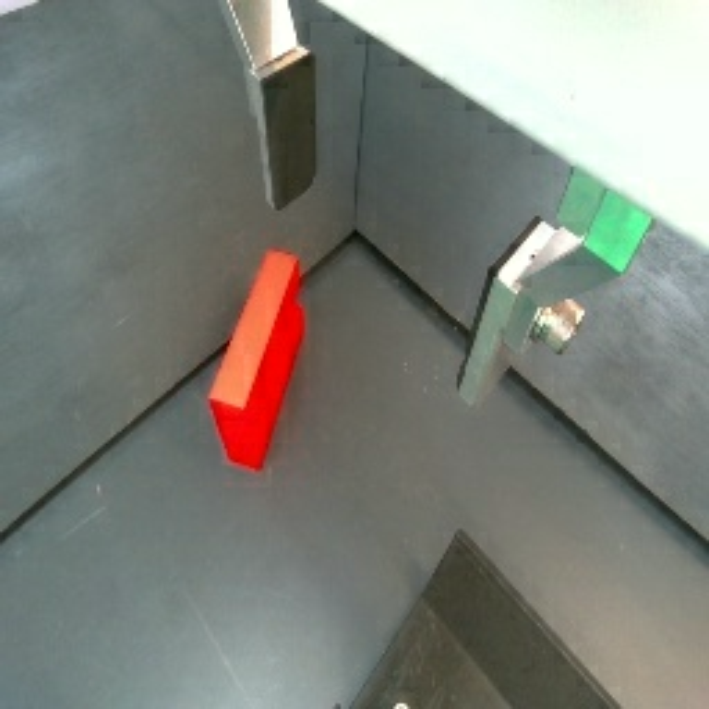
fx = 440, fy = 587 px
Operator: Out of the spot at pixel column 261, row 42 and the board at pixel column 602, row 225, which one is the farther away?
Robot: spot at pixel column 261, row 42
Operator: Out of the spot at pixel column 112, row 203 and the spot at pixel column 458, row 231, which one is the farther away?
Robot: spot at pixel column 458, row 231
Operator: Out of the spot at pixel column 491, row 353 and the spot at pixel column 638, row 671, which one is the farther away?
Robot: spot at pixel column 638, row 671
Operator: Say how far the spot at pixel column 261, row 42 is from the board at pixel column 602, row 225. Report lengths in cm.
Robot: 10.9
